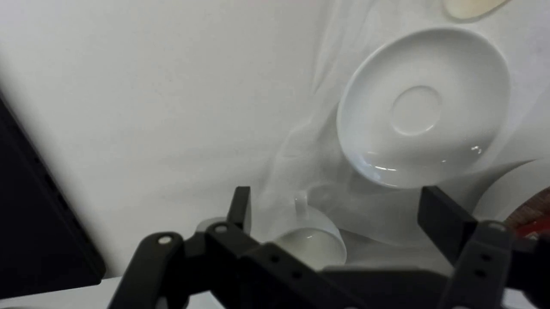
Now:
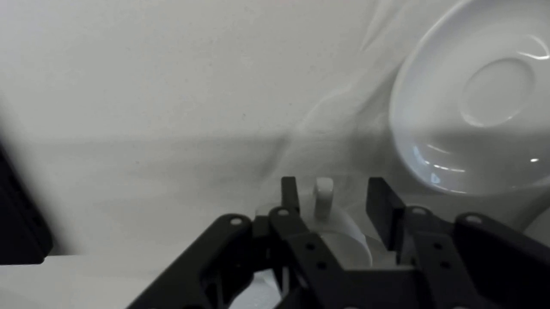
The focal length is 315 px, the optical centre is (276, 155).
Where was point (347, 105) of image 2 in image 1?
[309, 134]
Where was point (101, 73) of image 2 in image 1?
[130, 135]
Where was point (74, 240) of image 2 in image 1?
[120, 263]
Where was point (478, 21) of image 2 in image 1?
[386, 66]
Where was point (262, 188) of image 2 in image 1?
[259, 203]
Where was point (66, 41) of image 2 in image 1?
[105, 117]
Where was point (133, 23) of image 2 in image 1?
[149, 99]
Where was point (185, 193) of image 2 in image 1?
[200, 215]
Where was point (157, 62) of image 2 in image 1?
[169, 123]
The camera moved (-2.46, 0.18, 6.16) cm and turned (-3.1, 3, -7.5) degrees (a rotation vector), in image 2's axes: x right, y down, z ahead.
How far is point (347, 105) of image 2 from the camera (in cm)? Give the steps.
Same point in image 1: (309, 134)
Lens distortion: small
With the camera's turn undone = (309, 134) rotated by (3.1, -3, 7.5) degrees = (296, 120)
Parallax in x = 296 − 347 = -51 px
Pixels from centre = 296 − 276 = 20 px
Depth = (focal length × move right − pixels from centre × move ahead) ÷ parallax = (315 × (-2.46) − 20 × 6.16) ÷ (-51) = (-774.9 − 123.2) ÷ (-51) = -898.1 ÷ (-51) = 17.6 cm
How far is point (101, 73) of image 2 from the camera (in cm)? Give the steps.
Same point in image 1: (130, 135)
Lens distortion: small
With the camera's turn undone = (130, 135) rotated by (3.1, -3, 7.5) degrees = (114, 96)
Parallax in y = 96 − 73 = 23 px
Pixels from centre = 96 − 155 = -59 px
Depth = (focal length × move down − pixels from centre × move ahead) ÷ parallax = (315 × 0.18 − (-59) × 6.16) ÷ 23 = (56.7 − (-363.44)) ÷ 23 = 420.14 ÷ 23 = 18.3 cm
